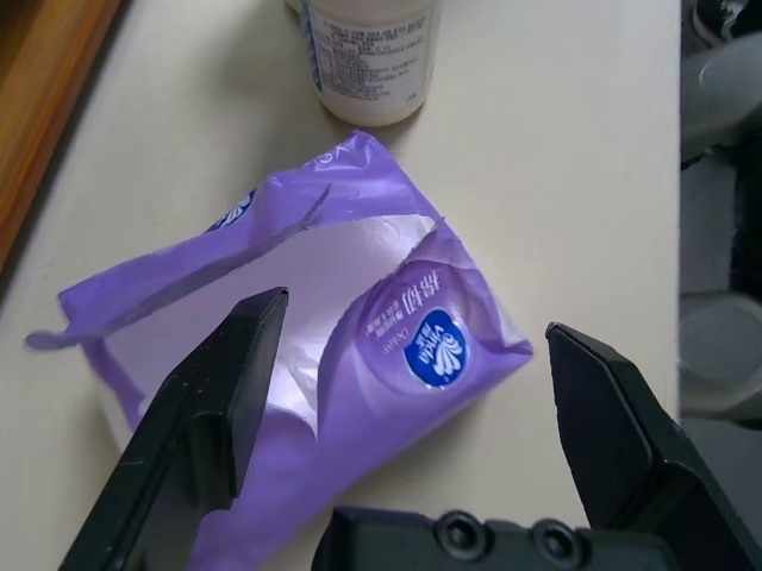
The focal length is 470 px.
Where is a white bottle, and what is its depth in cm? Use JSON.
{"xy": [372, 48], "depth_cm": 18.1}
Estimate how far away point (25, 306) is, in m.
0.203
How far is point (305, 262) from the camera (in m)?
0.153
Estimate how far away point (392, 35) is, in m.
0.177
